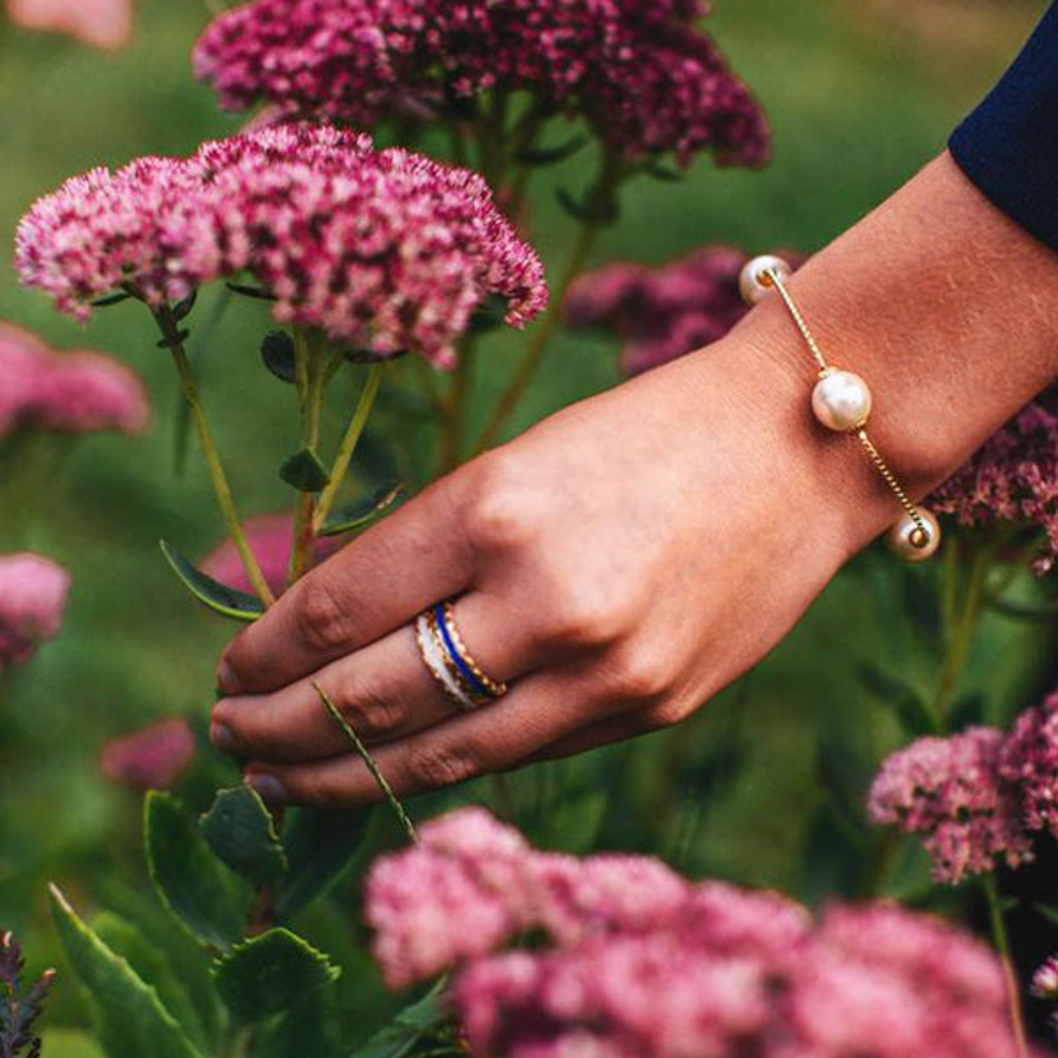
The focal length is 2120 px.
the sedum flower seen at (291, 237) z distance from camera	38.4 cm
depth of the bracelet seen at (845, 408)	42.9 cm
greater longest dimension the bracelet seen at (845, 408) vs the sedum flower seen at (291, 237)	the sedum flower
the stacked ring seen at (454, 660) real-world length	2.1 cm
